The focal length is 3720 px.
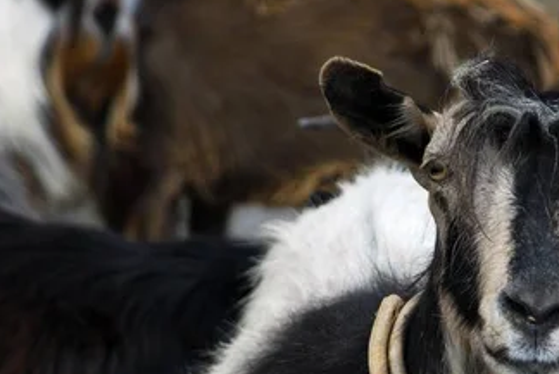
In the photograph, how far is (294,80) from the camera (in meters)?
12.7

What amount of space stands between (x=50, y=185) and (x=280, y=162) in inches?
30.9

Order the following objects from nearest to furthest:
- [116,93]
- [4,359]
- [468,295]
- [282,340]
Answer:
[468,295], [282,340], [4,359], [116,93]

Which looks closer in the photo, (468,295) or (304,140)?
(468,295)

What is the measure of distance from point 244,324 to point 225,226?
4.68 meters

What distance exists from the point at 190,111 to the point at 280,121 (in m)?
0.31

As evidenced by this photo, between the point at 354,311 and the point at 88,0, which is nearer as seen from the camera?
the point at 354,311

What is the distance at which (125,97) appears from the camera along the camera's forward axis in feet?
41.1

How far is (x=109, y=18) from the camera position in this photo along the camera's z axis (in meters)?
12.6

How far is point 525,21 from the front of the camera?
1245cm

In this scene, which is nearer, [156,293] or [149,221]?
[156,293]

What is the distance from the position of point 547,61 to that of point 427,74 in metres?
0.42

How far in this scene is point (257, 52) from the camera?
12746mm

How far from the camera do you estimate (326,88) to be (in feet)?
21.4

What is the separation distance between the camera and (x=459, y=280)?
6294mm

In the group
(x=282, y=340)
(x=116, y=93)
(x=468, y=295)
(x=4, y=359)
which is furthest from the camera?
(x=116, y=93)

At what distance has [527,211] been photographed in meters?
6.15

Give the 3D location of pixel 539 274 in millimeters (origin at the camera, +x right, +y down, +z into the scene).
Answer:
(419, 142, 6007)

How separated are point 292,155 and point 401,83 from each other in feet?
1.63

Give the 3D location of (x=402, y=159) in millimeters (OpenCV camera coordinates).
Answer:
(223, -50, 6717)

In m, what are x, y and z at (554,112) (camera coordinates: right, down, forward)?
(0.47, -0.13, 6.36)

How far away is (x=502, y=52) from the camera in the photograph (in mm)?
12104

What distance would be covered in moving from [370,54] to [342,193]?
3.58 m
